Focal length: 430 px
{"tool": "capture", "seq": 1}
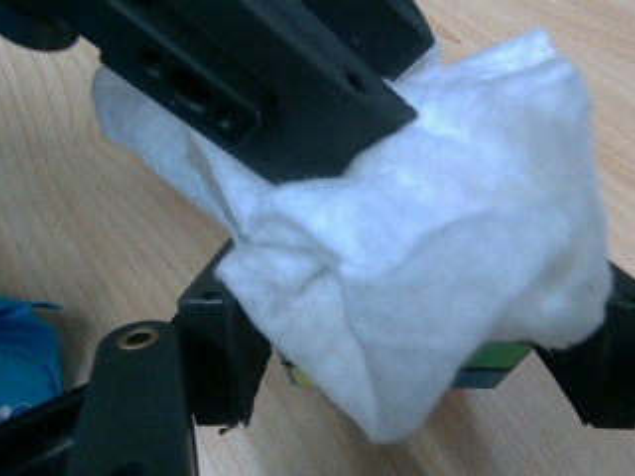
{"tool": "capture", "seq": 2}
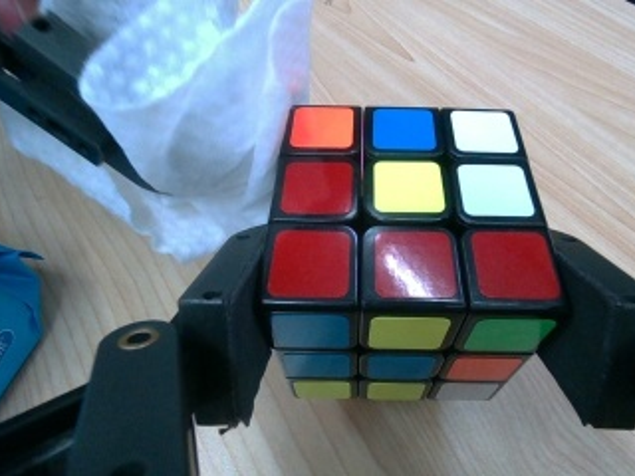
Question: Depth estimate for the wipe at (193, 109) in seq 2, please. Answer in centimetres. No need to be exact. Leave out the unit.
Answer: 9

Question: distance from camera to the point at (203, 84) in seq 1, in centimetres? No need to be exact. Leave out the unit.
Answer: 6

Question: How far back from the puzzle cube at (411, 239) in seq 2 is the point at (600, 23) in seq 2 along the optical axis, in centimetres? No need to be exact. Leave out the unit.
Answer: 22

